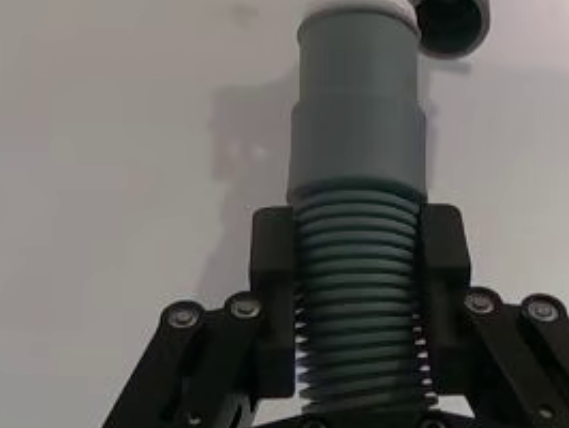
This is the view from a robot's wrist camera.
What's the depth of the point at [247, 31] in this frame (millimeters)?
423 mm

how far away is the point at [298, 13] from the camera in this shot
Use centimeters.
43.4 cm

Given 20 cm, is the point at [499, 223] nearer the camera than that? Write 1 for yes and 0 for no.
0

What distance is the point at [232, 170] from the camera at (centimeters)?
36.8 cm

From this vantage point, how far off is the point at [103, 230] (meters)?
0.344 m

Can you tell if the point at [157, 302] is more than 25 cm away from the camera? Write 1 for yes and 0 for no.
1

